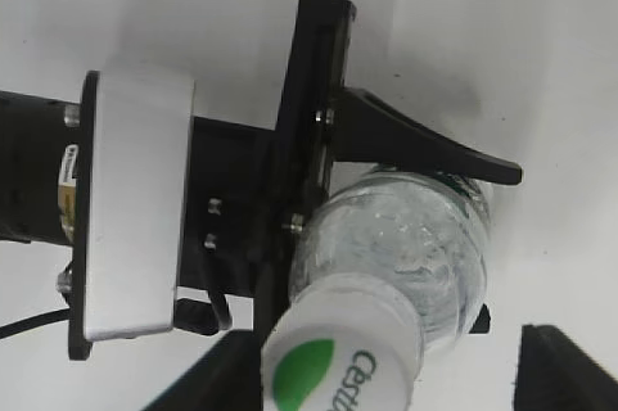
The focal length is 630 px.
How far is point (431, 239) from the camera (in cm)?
16.8
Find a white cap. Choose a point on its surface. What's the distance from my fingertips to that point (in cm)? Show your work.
Where the fingertips would meet: pixel (390, 373), depth ≈ 12.1 cm
White cap: pixel (343, 353), depth ≈ 11.2 cm
Forward = object depth - fingertip depth = 11.2 - 12.1 = -0.9 cm
Right of the fingertips ≈ -0.8 cm
Down from the fingertips ≈ -0.5 cm
Total distance = √(forward² + right² + down²) = √((-0.9)² + (-0.8)² + (-0.5)²) = 1.3 cm
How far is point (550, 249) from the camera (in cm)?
28.3
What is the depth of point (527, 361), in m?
0.11
